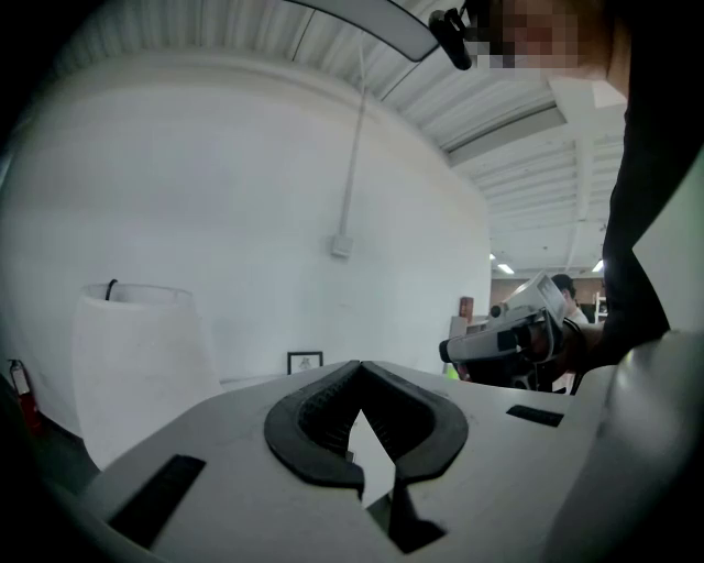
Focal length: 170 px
[request] Looking at this photo, what's the depth of the spot at pixel 426,220 in m?
[reply] 1.083 metres
[request] which one is more distant the spot at pixel 444,335 or the spot at pixel 471,295
[reply] The spot at pixel 471,295
[request] How far into the scene is the spot at pixel 227,195, counting from the camera in m?
[reply] 0.518 metres
[request] For my depth test, please say which of the spot at pixel 367,255 and the spot at pixel 453,273 is the farther object.
[reply] The spot at pixel 453,273
[request] the depth at the spot at pixel 344,249 in m?
[reply] 0.729 metres
